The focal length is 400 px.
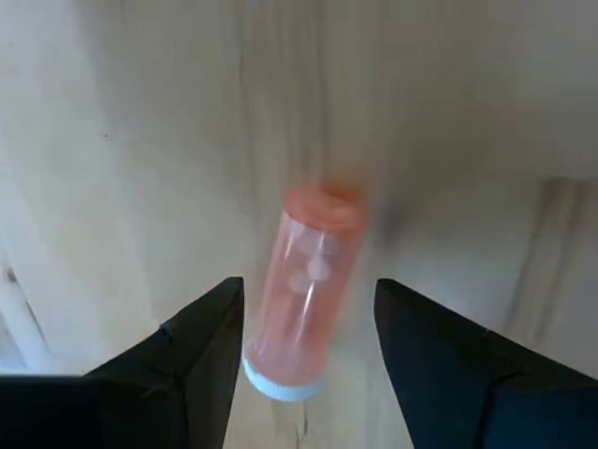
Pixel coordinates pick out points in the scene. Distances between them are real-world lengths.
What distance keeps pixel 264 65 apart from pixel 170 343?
66mm

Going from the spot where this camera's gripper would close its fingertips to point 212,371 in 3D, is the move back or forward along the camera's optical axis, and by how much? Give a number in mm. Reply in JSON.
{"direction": "back", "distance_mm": 41}

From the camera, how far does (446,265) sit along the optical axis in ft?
0.357

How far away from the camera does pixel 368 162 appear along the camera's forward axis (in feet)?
0.332

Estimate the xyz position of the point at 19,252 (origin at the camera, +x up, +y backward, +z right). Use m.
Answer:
(-0.011, -0.151, -0.109)

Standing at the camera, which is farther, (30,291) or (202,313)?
(30,291)

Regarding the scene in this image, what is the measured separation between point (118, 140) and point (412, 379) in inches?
3.95

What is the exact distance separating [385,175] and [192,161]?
5.3 cm

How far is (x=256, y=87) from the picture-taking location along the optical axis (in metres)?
0.099

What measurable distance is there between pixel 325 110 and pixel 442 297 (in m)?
0.060

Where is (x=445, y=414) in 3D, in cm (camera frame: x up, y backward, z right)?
(-3.5, -7.4, 2.7)

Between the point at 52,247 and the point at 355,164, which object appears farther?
the point at 52,247

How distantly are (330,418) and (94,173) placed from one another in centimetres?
11.9

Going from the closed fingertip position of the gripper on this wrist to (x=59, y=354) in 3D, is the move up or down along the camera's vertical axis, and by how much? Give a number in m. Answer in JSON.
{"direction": "down", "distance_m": 0.039}

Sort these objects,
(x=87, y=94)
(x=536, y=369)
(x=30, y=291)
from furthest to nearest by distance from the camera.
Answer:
(x=30, y=291)
(x=87, y=94)
(x=536, y=369)

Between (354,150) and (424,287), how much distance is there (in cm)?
4.4

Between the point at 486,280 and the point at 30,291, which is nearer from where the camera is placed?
the point at 486,280

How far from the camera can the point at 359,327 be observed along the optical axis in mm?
126

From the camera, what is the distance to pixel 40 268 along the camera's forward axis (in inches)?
5.97

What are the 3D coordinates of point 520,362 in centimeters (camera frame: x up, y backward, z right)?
(-2.2, -6.5, 3.5)

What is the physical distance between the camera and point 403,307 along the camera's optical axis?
0.294 ft

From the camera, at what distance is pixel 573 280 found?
0.336 feet

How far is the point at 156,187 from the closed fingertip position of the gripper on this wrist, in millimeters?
58

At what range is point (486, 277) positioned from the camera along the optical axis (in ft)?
0.353

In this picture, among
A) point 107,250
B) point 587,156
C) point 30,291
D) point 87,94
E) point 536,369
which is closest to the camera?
point 536,369

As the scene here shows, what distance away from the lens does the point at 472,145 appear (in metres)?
0.093

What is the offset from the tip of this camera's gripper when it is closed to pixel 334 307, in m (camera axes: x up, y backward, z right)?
(-0.003, -0.004, 0.005)
